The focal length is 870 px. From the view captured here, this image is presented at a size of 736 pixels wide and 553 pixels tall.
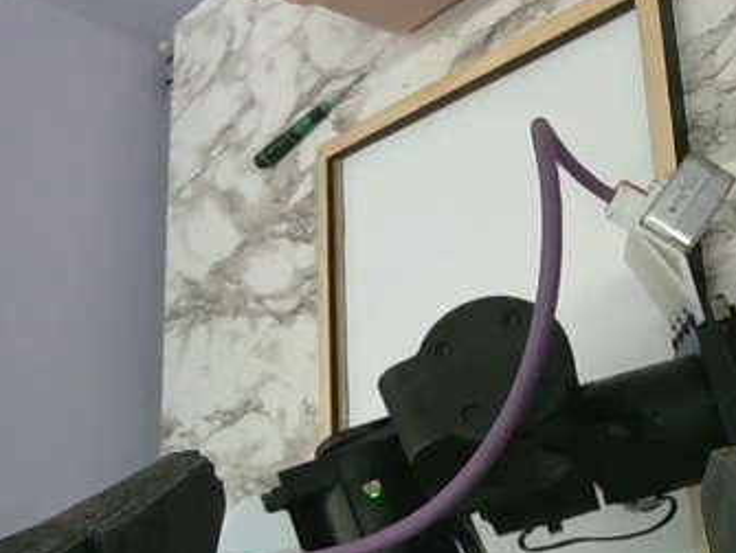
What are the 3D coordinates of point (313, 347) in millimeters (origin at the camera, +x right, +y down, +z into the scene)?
(-45, 62, 754)

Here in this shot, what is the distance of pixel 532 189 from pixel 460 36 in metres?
0.159

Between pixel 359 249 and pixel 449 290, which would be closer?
pixel 449 290

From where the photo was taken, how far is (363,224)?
73.0cm

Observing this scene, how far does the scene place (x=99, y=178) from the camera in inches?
40.63

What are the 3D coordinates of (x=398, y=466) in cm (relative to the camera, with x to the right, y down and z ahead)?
(1.3, 7.8, 35.2)

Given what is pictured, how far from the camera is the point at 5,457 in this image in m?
0.879

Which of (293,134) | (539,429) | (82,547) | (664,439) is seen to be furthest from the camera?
(293,134)

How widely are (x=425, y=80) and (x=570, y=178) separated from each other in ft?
0.605

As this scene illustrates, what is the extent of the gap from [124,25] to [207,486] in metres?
1.033

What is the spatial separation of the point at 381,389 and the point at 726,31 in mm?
338

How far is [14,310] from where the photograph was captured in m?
0.928

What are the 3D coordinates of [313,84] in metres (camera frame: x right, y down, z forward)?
(-0.047, -0.175, 0.829)

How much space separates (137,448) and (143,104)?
412 mm

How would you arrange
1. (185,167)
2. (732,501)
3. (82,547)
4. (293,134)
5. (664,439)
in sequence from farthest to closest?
(185,167) → (293,134) → (664,439) → (732,501) → (82,547)

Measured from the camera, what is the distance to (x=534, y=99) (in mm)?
609

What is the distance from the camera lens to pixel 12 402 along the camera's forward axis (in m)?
0.899

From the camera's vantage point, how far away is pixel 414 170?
694mm

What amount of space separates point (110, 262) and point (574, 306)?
0.620 meters

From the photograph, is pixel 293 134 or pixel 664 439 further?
pixel 293 134

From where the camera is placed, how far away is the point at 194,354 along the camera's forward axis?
90.3 cm

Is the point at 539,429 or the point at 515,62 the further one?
the point at 515,62

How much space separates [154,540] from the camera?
124 millimetres
